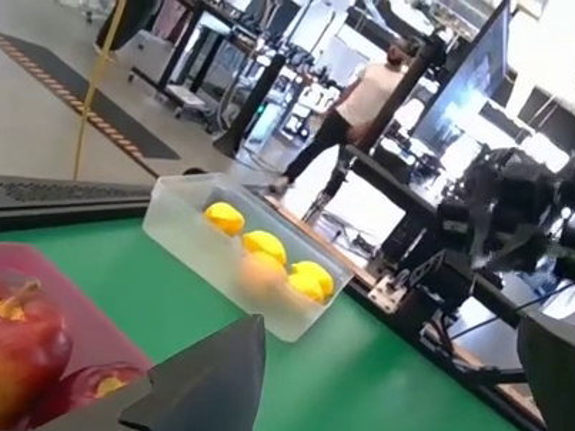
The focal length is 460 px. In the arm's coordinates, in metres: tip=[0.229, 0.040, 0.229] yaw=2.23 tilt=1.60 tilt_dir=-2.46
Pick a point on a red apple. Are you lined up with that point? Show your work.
Red apple: at (94, 381)
Going straight down, the gripper lands: below the picture
Offset right in the picture ≈ -0.071 m
Offset up in the picture ≈ 0.117 m
Picture right, in the arm's axes = (cos(yaw), sin(yaw)) = (cos(2.23), sin(2.23)) = (-0.612, 0.790)
Picture up, in the arm's axes = (-sin(yaw), cos(yaw)) = (-0.790, -0.612)
Move = offset right × picture right + offset up × picture up = -0.071 × (-0.612, 0.790) + 0.117 × (-0.790, -0.612) = (-0.049, -0.128) m
Target = tip + move = (0.229, 0.040) + (-0.049, -0.128) = (0.180, -0.088) m
Length of the move = √((-0.049)² + (-0.128)²) = 0.137 m
Lined up (within 0.02 m)? 0.137 ≥ 0.02, so no
